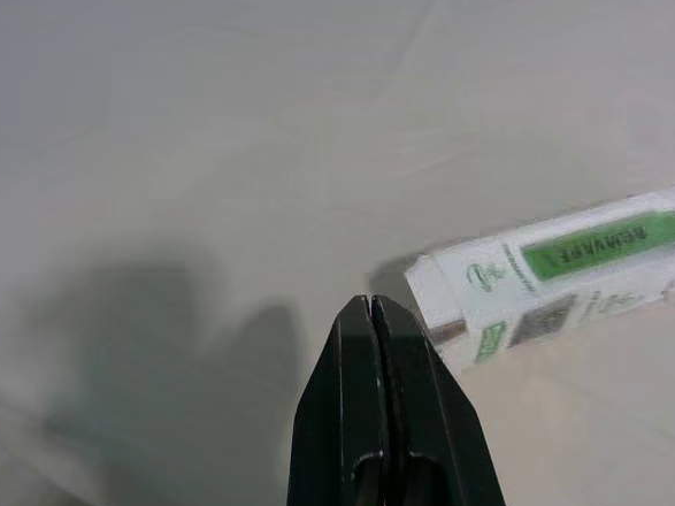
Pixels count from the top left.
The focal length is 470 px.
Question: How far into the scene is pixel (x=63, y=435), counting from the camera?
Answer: 17.6 cm

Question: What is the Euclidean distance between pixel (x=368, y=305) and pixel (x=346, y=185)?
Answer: 12.2 cm

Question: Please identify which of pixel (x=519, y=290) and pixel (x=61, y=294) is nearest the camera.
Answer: pixel (x=519, y=290)

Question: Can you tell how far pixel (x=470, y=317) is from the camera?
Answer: 15.3 cm

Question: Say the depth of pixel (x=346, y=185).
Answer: 21.7 cm

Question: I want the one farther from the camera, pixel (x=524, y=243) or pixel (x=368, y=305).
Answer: pixel (x=524, y=243)

